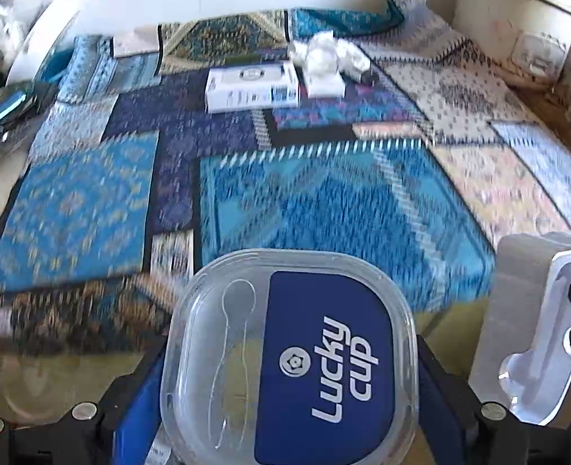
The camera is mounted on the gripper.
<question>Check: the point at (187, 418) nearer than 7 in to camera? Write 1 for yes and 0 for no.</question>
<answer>1</answer>
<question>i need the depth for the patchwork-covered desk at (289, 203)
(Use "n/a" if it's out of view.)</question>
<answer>approx. 12.3 in</answer>
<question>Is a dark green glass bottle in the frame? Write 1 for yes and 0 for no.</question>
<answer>0</answer>
